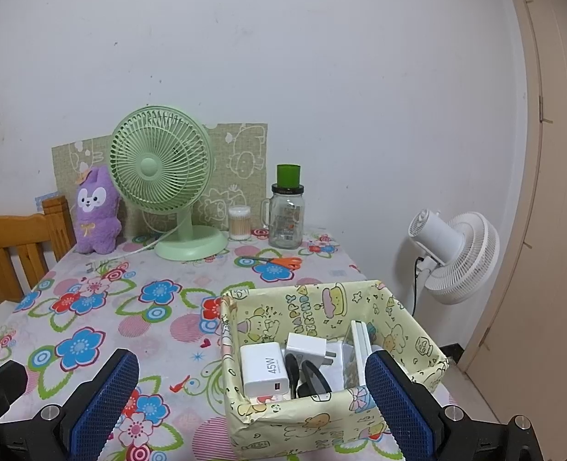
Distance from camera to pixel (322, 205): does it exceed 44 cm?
Yes.
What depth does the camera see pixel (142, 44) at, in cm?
53.7 cm.
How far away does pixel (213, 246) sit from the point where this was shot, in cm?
61.3 cm.
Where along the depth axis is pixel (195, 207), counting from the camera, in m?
0.718 m.
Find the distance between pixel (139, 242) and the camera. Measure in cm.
65.4 cm.
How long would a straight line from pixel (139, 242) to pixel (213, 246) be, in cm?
21.5 cm.
